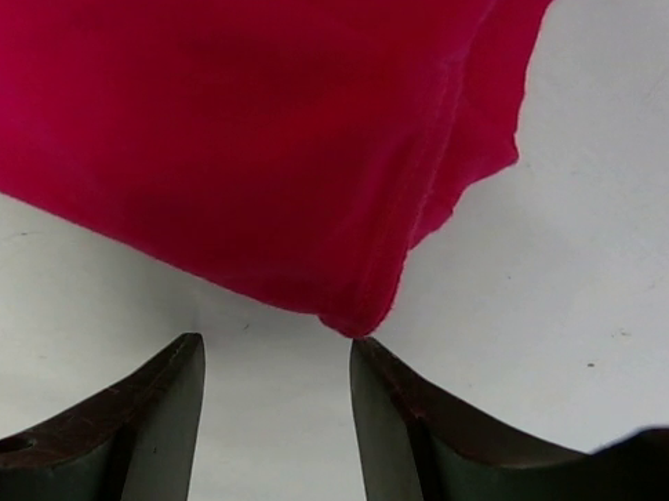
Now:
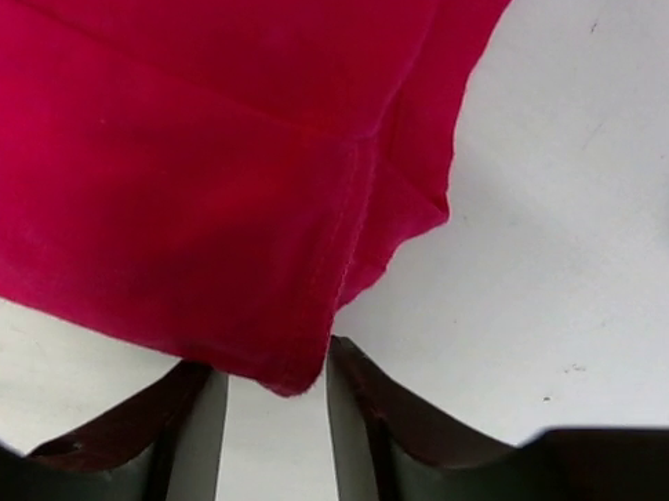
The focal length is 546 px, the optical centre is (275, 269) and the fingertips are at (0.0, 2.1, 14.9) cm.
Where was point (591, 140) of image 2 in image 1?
[657, 86]
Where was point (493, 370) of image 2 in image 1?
[541, 330]
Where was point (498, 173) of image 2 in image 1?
[563, 117]
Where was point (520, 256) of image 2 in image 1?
[577, 207]
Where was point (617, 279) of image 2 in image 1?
out of view
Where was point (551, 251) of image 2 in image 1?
[607, 204]
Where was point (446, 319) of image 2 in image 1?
[500, 271]
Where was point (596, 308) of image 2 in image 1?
[647, 269]
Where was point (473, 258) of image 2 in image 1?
[531, 206]
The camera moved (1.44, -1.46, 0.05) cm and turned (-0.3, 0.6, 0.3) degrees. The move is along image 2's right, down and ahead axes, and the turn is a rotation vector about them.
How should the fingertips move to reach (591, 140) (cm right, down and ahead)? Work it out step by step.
In image 1: (657, 86)
Lens distortion: small
Corrected for the turn = (657, 86) rotated by (0.3, -0.6, -0.3) degrees = (648, 82)
Shift in y = 82 - 140 = -58 px
Pixels from centre = 82 - 269 = -187 px
Depth = (focal length × move down - pixels from centre × move ahead) / shift = (546 × (-1.46) - (-187) × 0.05) / (-58) = (-797.16 - (-9.35)) / (-58) = -787.81 / (-58) = 13.6 cm
Right of the camera ≈ 8.0 cm
Down from the camera ≈ -3.3 cm
Offset = (right, down, depth) - fingertips = (8.0, -3.3, 13.6) - (0.0, 2.1, 14.9) = (8.0, -5.4, -1.3) cm
Between the fingers? no
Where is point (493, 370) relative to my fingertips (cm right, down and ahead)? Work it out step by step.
In image 1: (541, 330)
Lens distortion: small
Corrected for the turn = (541, 330) rotated by (0.3, -0.6, -0.3) degrees = (534, 325)
Shift in y = 325 - 370 = -45 px
Pixels from centre = 325 - 269 = 56 px
Depth = (focal length × move down - pixels from centre × move ahead) / shift = (546 × (-1.46) - 56 × 0.05) / (-45) = (-797.16 - 2.8) / (-45) = -799.96 / (-45) = 17.8 cm
Right of the camera = (x - centre x) × depth / focal length = (493 - 275) × 17.8 / 546 = 7.1 cm
Down from the camera = (y - centre y) × depth / focal length = (370 - 269) × 17.8 / 546 = 3.3 cm
Offset = (right, down, depth) - fingertips = (7.1, 3.3, 17.8) - (0.0, 2.1, 14.9) = (7.1, 1.2, 2.9) cm
Between the fingers? no
